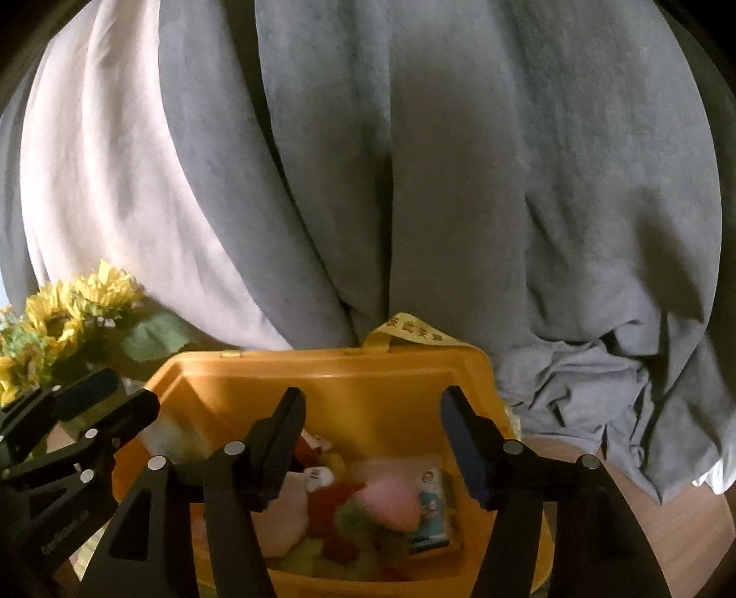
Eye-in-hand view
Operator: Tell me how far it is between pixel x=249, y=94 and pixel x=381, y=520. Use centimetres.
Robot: My estimate is 34.4 centimetres.
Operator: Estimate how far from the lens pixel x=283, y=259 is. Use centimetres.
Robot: Approximately 23.1 centimetres.
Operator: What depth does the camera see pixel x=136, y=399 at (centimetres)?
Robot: Around 10.0 centimetres.
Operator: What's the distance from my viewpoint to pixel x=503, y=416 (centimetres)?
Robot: About 15.2 centimetres.
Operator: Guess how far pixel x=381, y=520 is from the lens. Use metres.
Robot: 0.172 metres from the camera.
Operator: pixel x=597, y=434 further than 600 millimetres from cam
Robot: No.
